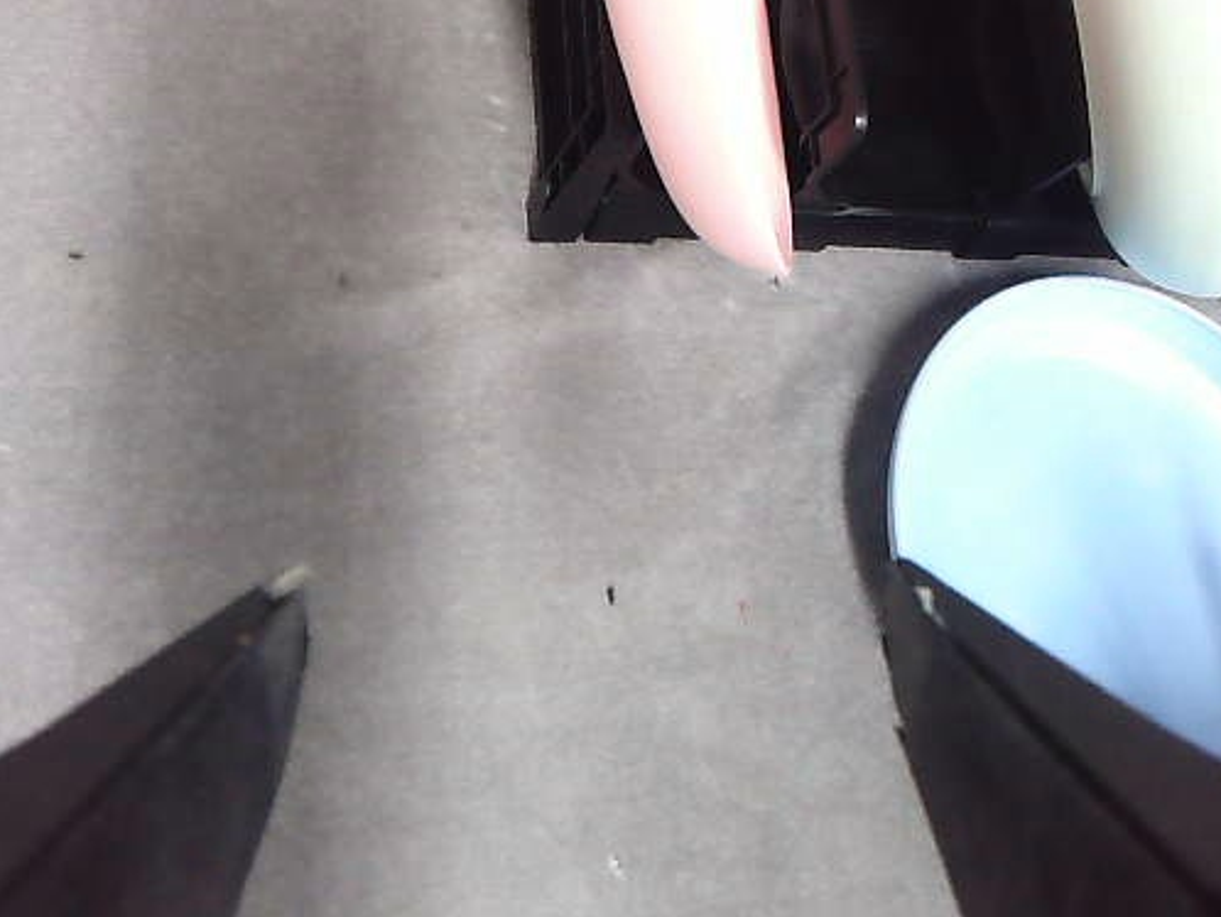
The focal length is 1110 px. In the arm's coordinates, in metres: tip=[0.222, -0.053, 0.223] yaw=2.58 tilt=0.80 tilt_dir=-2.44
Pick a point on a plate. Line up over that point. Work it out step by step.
Plate: at (1131, 506)
Where the gripper would land: (387, 717)
Offset right in the picture: about 0.253 m
Offset up in the picture: about 0.073 m
Picture right, in the arm's axes = (cos(yaw), sin(yaw)) = (cos(2.58), sin(2.58)) = (-0.846, 0.533)
Picture up, in the arm's axes = (-sin(yaw), cos(yaw)) = (-0.533, -0.846)
Move = offset right * picture right + offset up * picture up = 0.253 * (-0.846, 0.533) + 0.073 * (-0.533, -0.846) = (-0.253, 0.073) m
New position = tip + move = (0.222, -0.053) + (-0.253, 0.073) = (-0.031, 0.020) m
Distance to move = sqrt((-0.253)^2 + 0.073^2) = 0.263 m
Lined up before the move (within 0.02 m)? 0.263 >= 0.02, so no
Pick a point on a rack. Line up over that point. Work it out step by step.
Rack: at (923, 64)
Where the gripper would land: (387, 717)
Offset right in the picture: about 0.178 m
Offset up in the picture: about 0.229 m
Picture right, in the arm's axes = (cos(yaw), sin(yaw)) = (cos(2.58), sin(2.58)) = (-0.846, 0.533)
Picture up, in the arm's axes = (-sin(yaw), cos(yaw)) = (-0.533, -0.846)
Move = offset right * picture right + offset up * picture up = 0.178 * (-0.846, 0.533) + 0.229 * (-0.533, -0.846) = (-0.273, -0.099) m
New position = tip + move = (0.222, -0.053) + (-0.273, -0.099) = (-0.051, -0.152) m
Distance to move = sqrt((-0.273)^2 + (-0.099)^2) = 0.290 m
Lined up before the move (within 0.02 m)? 0.290 >= 0.02, so no
